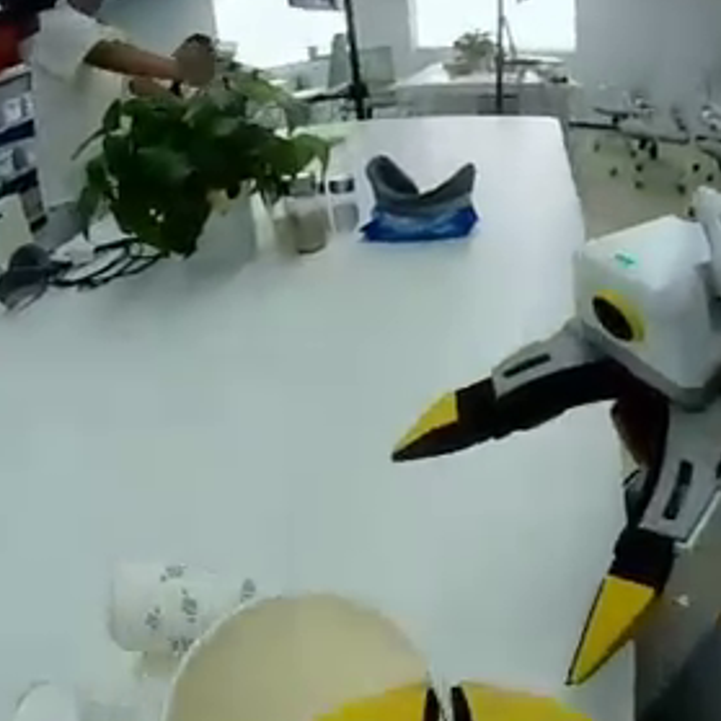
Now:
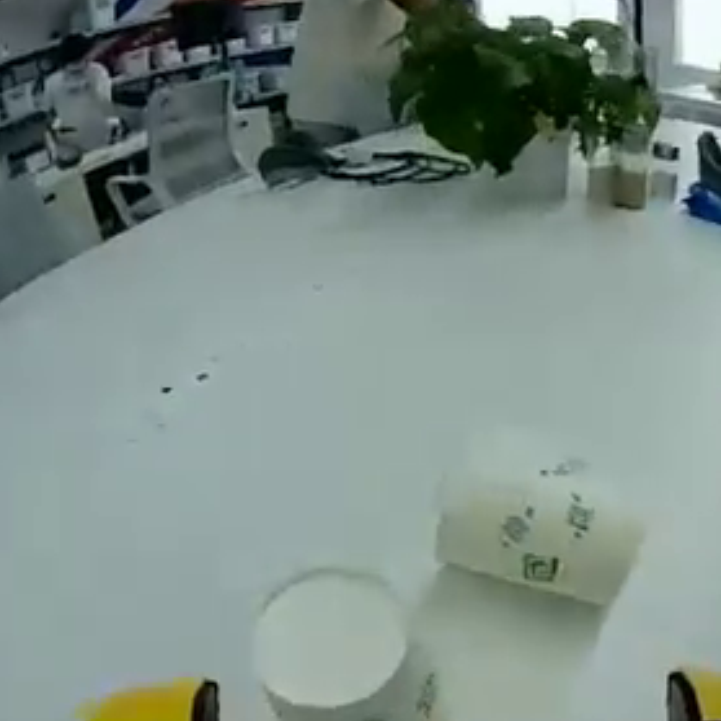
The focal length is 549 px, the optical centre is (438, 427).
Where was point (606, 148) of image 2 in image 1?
[280, 202]
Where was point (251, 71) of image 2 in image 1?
[4, 150]
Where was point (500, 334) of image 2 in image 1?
[178, 433]
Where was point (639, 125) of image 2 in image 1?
[306, 173]
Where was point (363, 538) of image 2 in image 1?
[94, 640]
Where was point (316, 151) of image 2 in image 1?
[44, 262]
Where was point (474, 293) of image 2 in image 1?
[161, 395]
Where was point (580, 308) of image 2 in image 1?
[244, 386]
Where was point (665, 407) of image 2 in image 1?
[305, 467]
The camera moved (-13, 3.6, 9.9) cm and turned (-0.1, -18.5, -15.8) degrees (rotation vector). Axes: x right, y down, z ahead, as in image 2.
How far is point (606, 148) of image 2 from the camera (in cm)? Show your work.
Match in image 1: (280, 202)
Lens distortion: too large to triangulate
Depth by eye ~ 70.3 cm
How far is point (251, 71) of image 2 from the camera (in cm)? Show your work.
Match in image 1: (4, 150)
Lens distortion: too large to triangulate
Depth by eye ~ 438.8 cm
